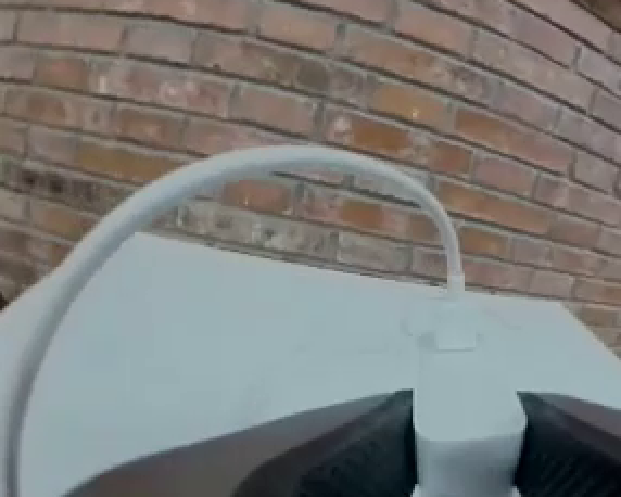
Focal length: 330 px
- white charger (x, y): (465, 439)
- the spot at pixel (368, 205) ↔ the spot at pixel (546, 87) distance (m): 0.346
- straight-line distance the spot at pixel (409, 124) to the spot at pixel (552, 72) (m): 0.256
